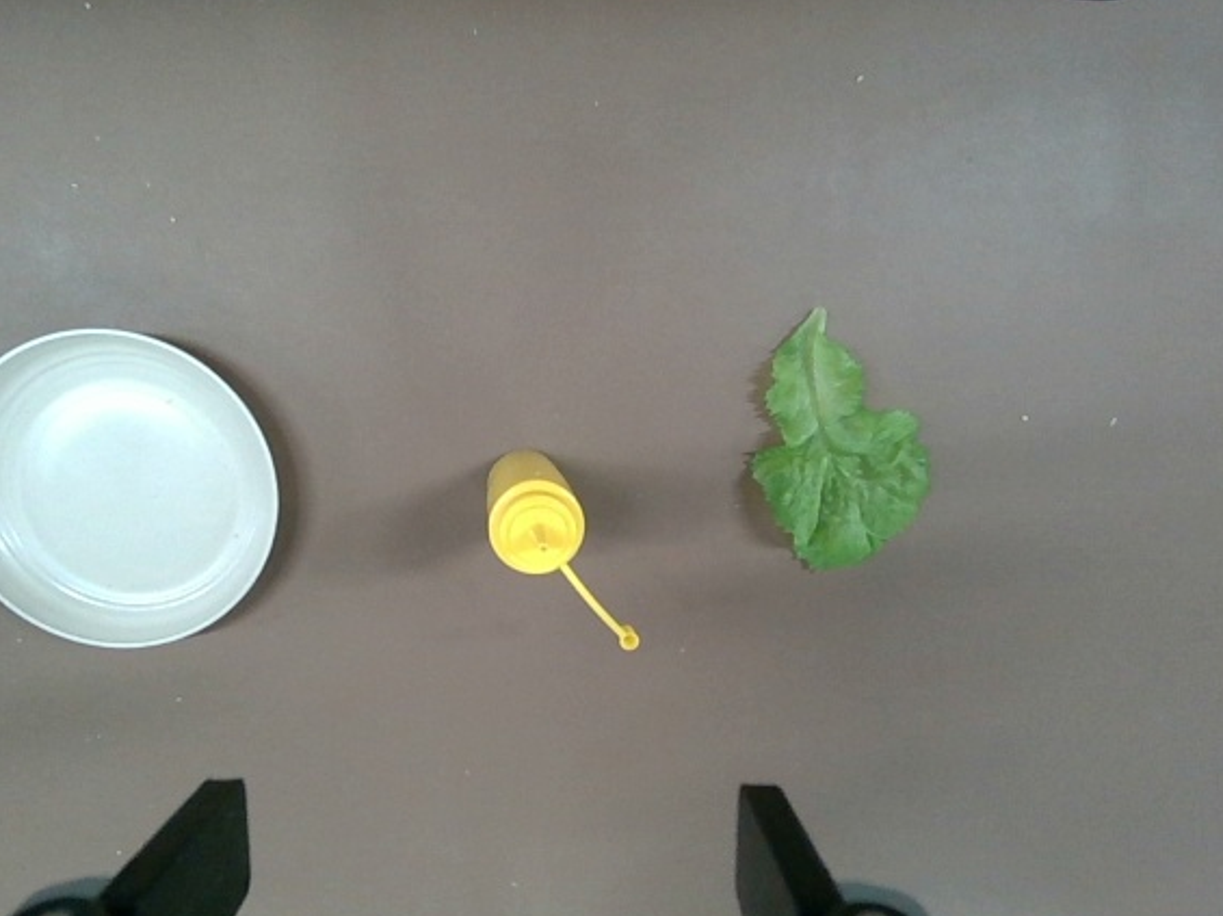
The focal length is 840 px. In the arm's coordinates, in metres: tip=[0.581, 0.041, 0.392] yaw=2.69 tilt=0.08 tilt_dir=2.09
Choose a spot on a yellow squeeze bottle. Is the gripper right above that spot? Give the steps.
Yellow squeeze bottle: at (533, 507)
Where the gripper would land: (494, 540)
Error right in the image ≈ 0.019 m
Error up in the image ≈ 0.016 m
Image right, in the arm's axes = (cos(yaw), sin(yaw)) = (cos(2.69), sin(2.69)) = (-0.900, 0.436)
Image up, in the arm's axes = (-sin(yaw), cos(yaw)) = (-0.436, -0.900)
Move = error right × image right + error up × image up = 0.019 × (-0.900, 0.436) + 0.016 × (-0.436, -0.900) = (-0.024, -0.006) m
New position = tip + move = (0.581, 0.041) + (-0.024, -0.006) = (0.557, 0.035) m
Length of the move = √((-0.024)² + (-0.006)²) = 0.025 m
Lined up (within 0.02 m)? 0.025 ≥ 0.02, so no
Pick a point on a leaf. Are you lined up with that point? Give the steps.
Leaf: at (845, 483)
Where the gripper would land: (494, 540)
Error right in the image ≈ 0.233 m
Error up in the image ≈ 0.004 m
Image right, in the arm's axes = (cos(yaw), sin(yaw)) = (cos(2.69), sin(2.69)) = (-0.900, 0.436)
Image up, in the arm's axes = (-sin(yaw), cos(yaw)) = (-0.436, -0.900)
Move = error right × image right + error up × image up = 0.233 × (-0.900, 0.436) + 0.004 × (-0.436, -0.900) = (-0.211, 0.098) m
New position = tip + move = (0.581, 0.041) + (-0.211, 0.098) = (0.370, 0.139) m
Length of the move = √((-0.211)² + 0.098²) = 0.233 m
Lined up (within 0.02 m)? 0.233 ≥ 0.02, so no
